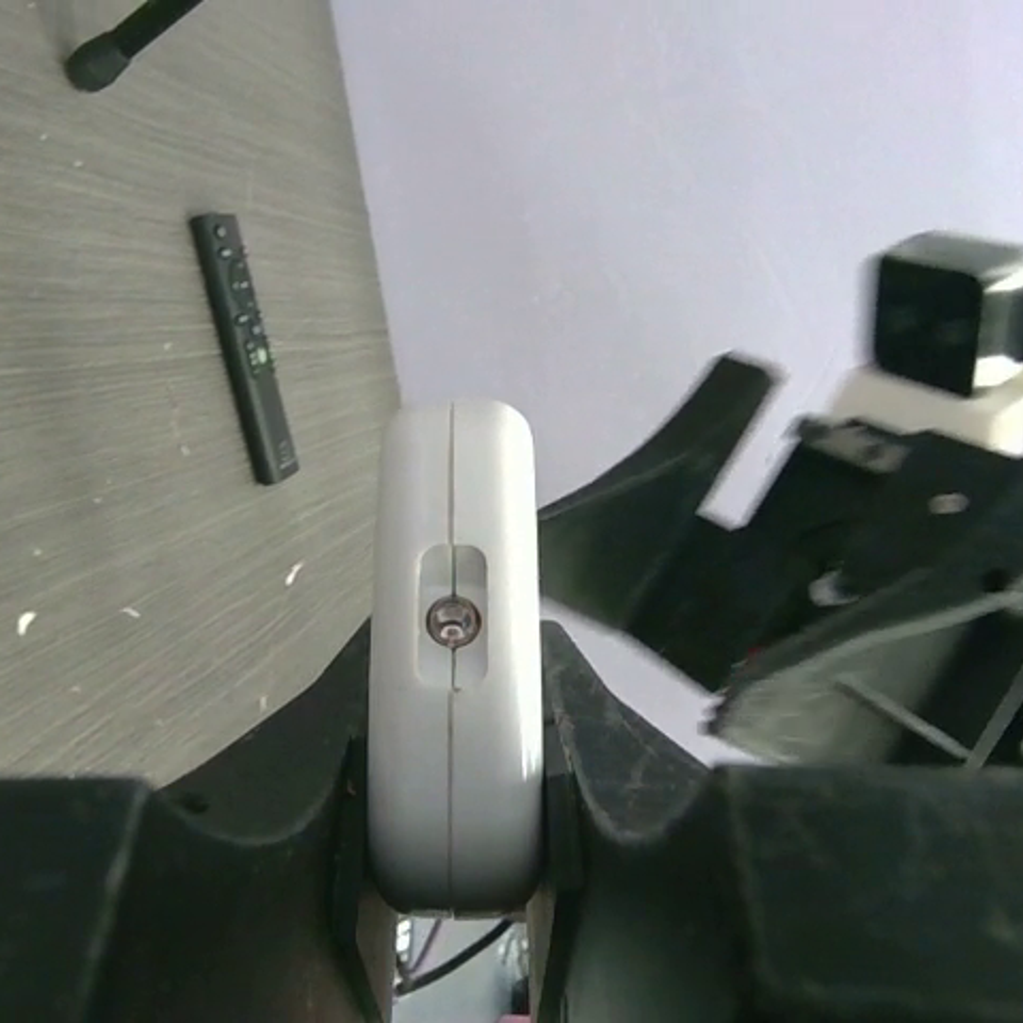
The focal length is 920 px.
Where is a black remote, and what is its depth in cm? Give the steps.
Pixel: (214, 229)
Endpoints: (211, 214), (280, 481)
Apparent size = sqrt((280 - 211)^2 + (481 - 214)^2) = 276 px
Actual size: about 15.0 cm
Distance from the camera = focal length * actual size / apparent size = 920 * 15.0 / 276 = 50.0 cm
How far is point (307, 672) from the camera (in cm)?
56.2
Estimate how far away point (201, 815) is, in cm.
7.1
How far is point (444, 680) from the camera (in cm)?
9.0
